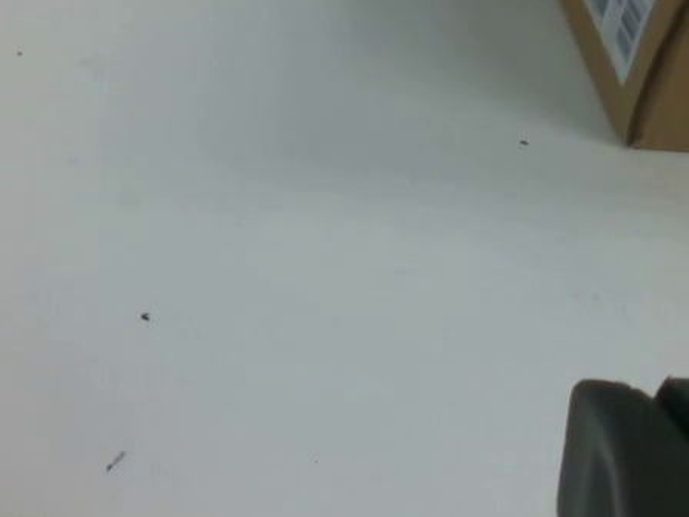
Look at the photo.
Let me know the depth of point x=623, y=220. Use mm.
Around 345 millimetres
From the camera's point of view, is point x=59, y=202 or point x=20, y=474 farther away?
Point x=59, y=202
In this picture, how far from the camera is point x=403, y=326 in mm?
Around 295 millimetres
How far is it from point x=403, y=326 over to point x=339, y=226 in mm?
Around 50 millimetres
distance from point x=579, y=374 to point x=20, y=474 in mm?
Around 164 millimetres
